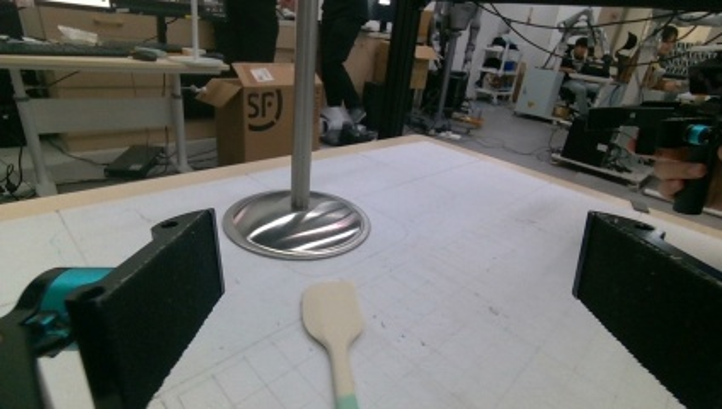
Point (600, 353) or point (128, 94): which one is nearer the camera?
point (600, 353)
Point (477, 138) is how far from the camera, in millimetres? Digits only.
3638
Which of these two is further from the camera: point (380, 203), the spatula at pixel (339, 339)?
point (380, 203)
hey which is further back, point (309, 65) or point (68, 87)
point (68, 87)
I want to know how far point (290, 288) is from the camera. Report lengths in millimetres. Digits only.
287
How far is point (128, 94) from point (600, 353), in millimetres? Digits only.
2277
